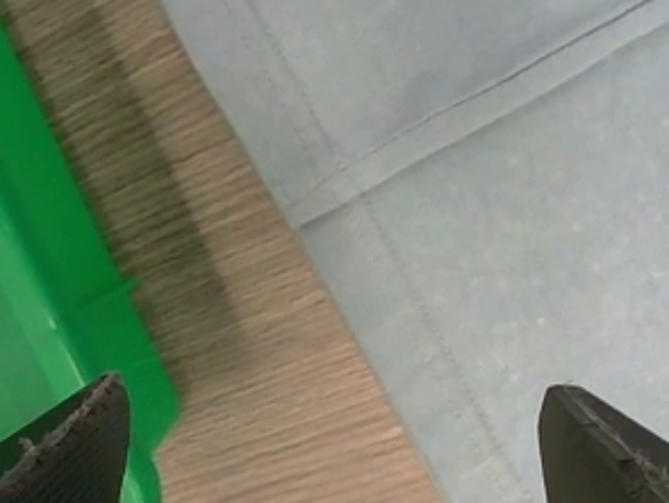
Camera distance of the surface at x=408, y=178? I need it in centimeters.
Roughly 25 cm
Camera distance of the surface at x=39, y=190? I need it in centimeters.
Roughly 26 cm
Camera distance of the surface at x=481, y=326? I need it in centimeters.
Roughly 26 cm
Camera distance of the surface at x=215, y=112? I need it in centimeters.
Roughly 27 cm
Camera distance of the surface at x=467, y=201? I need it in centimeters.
Roughly 25 cm
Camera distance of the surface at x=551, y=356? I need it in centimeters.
Roughly 26 cm
